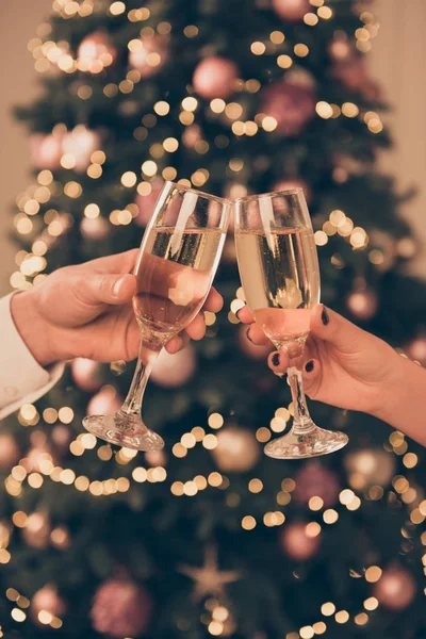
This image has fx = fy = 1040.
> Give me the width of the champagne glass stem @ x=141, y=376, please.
12 millimeters
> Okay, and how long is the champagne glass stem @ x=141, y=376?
63 millimeters
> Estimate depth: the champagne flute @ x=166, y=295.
803 millimeters
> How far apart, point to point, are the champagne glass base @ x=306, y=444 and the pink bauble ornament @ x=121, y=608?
523 millimeters
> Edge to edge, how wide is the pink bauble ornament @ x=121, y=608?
74 millimeters
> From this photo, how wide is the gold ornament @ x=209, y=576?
75 millimeters
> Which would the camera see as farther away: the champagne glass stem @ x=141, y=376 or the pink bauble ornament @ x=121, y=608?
the pink bauble ornament
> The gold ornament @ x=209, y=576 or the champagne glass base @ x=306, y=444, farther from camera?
the gold ornament
